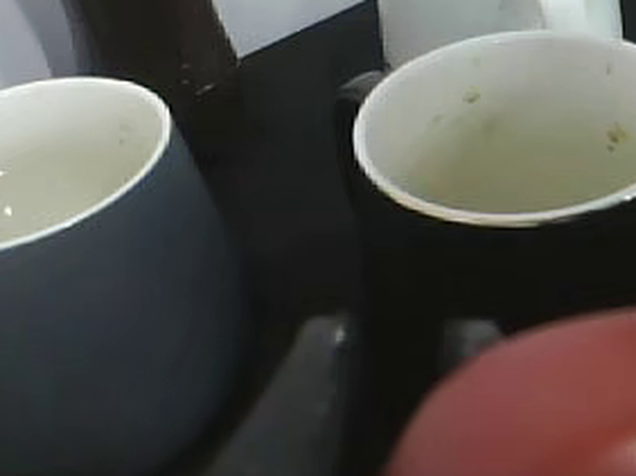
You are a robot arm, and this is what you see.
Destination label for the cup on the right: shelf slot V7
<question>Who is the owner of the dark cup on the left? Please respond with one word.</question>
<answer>Unknown</answer>
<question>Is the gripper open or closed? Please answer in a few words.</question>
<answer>It appears to be open.</answer>
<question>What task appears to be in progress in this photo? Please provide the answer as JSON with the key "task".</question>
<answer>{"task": "handling or collecting used cups"}</answer>
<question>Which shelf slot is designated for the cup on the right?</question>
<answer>The cup on the right is designated for shelf slot V7.</answer>
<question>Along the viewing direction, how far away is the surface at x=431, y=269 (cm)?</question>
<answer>23.9</answer>
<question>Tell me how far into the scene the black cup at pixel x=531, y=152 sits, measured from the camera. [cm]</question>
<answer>29.3</answer>
